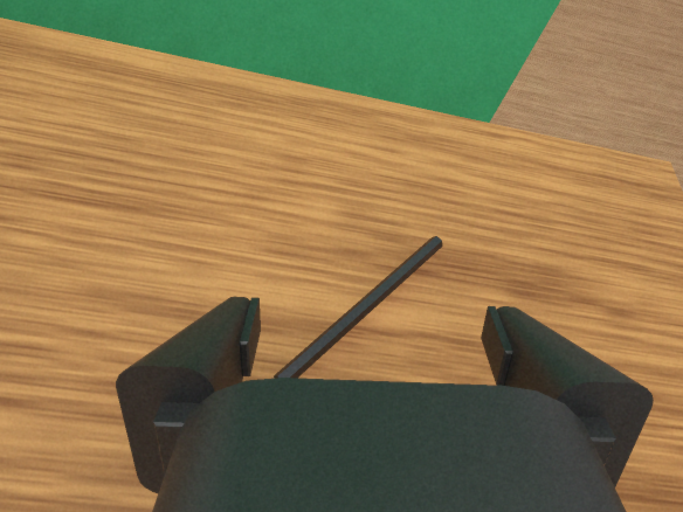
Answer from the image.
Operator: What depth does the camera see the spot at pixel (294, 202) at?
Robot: 20.6 cm
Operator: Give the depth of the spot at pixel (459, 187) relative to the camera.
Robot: 23.1 cm
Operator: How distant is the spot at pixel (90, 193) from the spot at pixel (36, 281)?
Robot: 3.7 cm
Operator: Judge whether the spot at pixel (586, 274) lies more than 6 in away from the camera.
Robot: yes
